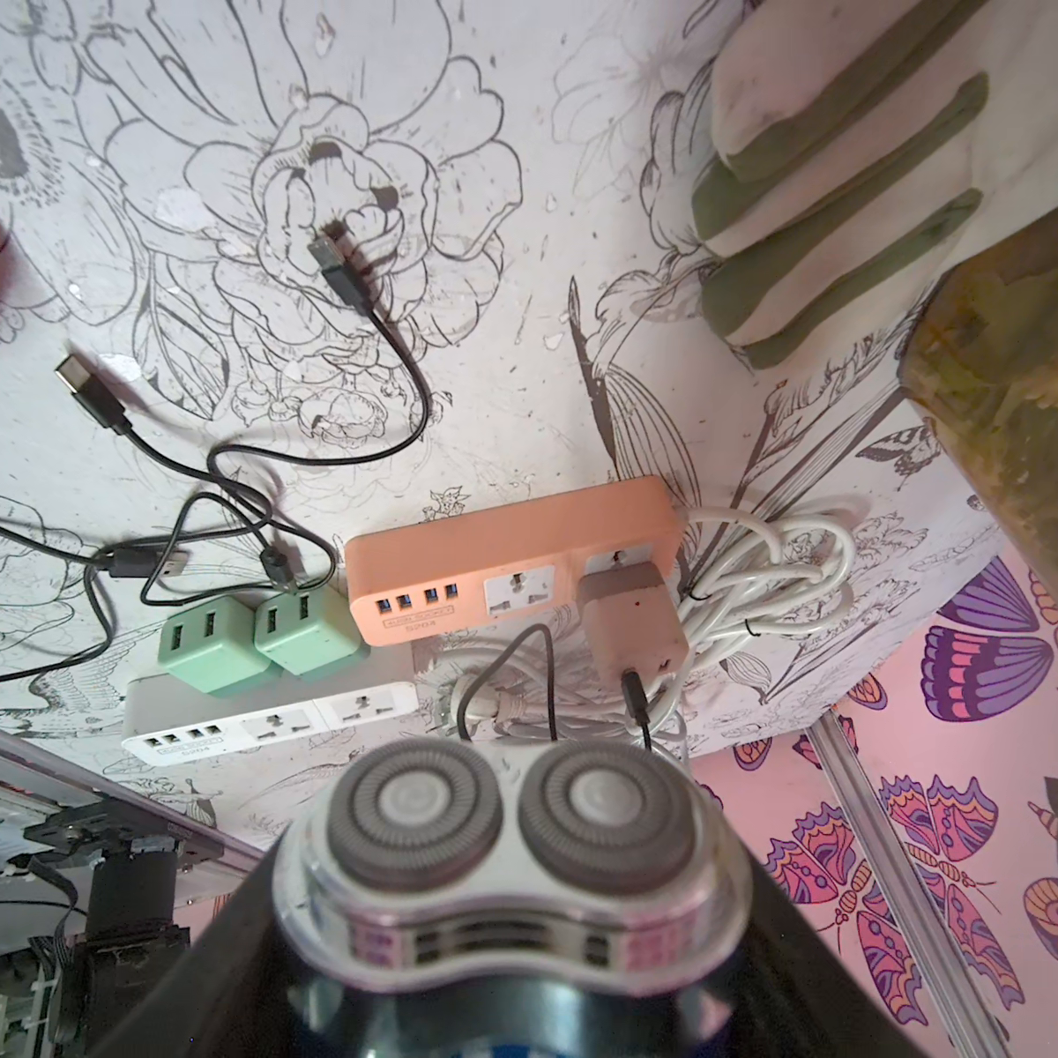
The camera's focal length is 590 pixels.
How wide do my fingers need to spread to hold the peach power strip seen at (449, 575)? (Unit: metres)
0.055 m
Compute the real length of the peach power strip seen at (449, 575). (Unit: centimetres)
15.4 cm
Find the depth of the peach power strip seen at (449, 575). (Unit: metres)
0.266 m
